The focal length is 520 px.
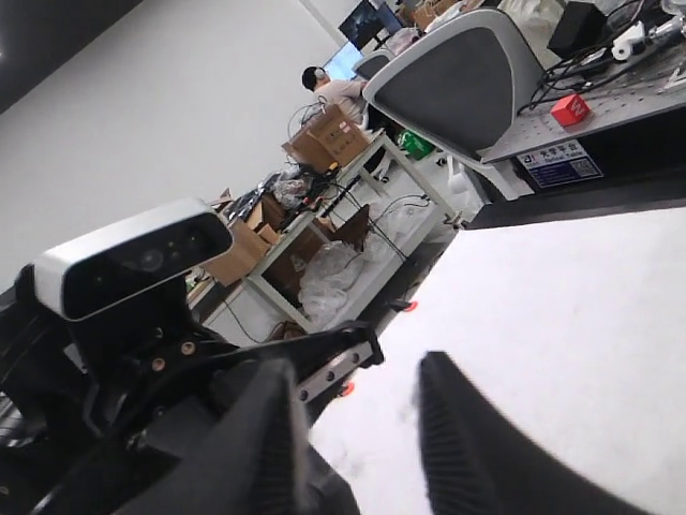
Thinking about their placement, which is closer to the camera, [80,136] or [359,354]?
[359,354]

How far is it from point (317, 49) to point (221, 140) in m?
1.002

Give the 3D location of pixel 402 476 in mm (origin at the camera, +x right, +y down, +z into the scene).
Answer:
(54, 239, 520)

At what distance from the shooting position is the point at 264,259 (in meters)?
2.269

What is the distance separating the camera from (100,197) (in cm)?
331.7

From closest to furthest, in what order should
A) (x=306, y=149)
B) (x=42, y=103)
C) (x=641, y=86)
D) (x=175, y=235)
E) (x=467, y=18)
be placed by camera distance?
(x=175, y=235)
(x=641, y=86)
(x=467, y=18)
(x=306, y=149)
(x=42, y=103)

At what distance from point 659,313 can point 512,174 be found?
0.429 metres

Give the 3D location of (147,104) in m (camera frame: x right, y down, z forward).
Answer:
(-1.310, -0.848, 3.440)

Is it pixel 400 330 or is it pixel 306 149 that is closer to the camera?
pixel 400 330

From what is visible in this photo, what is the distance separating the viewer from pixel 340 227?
2.712 m

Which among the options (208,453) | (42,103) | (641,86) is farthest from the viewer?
(42,103)

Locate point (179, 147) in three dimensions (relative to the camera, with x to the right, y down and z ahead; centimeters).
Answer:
(-111.5, -57.6, 347.6)

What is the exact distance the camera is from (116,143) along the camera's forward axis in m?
3.365

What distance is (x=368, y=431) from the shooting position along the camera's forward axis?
24.29 inches

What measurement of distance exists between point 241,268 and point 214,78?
1871 millimetres

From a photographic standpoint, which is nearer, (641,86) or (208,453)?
(208,453)

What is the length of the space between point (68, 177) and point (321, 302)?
191.6cm

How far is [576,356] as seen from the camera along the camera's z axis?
0.479m

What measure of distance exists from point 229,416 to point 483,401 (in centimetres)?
4.5

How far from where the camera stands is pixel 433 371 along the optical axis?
0.339 feet

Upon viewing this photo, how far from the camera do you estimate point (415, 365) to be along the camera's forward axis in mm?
651

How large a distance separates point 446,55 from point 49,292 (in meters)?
1.130

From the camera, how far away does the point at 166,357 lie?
0.229m
